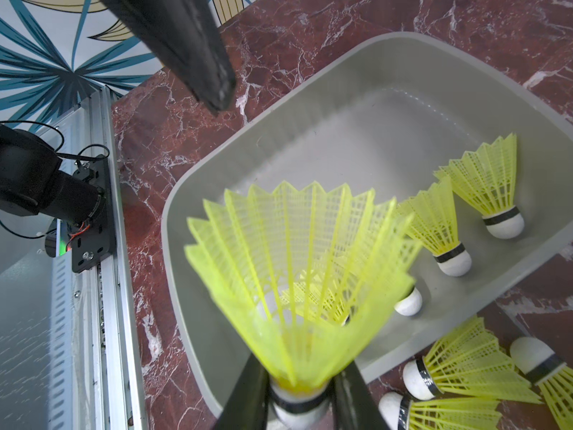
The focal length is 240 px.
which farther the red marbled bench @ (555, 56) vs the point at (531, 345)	The red marbled bench @ (555, 56).
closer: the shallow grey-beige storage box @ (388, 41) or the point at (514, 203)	The point at (514, 203).
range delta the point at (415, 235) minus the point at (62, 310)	-6 inches.
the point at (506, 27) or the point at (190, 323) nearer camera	The point at (190, 323).
